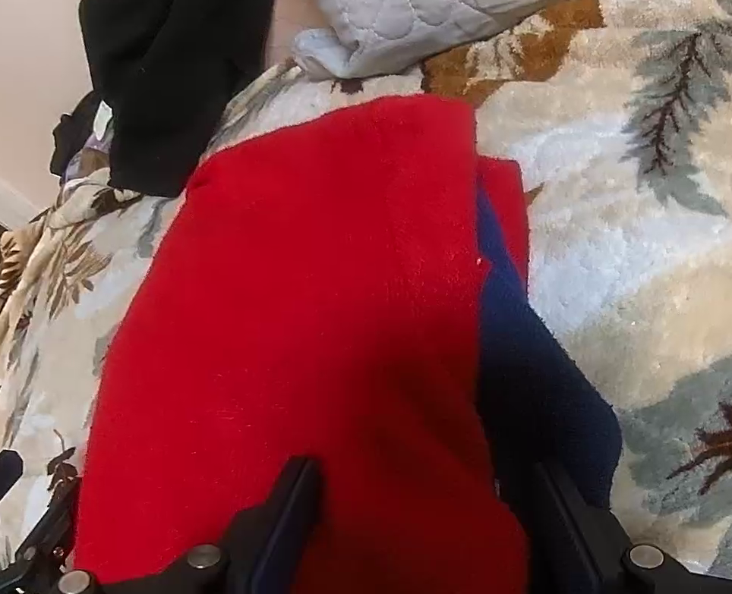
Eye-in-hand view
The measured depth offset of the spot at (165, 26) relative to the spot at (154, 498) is 0.241 m.
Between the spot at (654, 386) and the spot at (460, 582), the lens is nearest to the spot at (460, 582).
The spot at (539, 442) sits 0.108 m from the camera.
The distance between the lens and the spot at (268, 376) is 0.138 m.
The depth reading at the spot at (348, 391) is 0.124 m.
